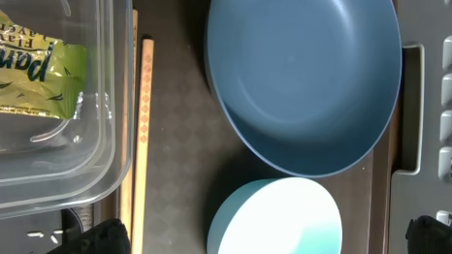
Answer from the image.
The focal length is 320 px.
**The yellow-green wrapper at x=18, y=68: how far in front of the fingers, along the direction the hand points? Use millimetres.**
It's 87 millimetres.

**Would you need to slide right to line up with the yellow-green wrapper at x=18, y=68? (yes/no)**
no

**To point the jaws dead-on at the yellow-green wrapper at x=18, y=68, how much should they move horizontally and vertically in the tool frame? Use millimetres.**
You'd move 129 millimetres to the left and 26 millimetres up.

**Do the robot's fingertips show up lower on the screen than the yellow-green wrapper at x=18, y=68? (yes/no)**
Yes.

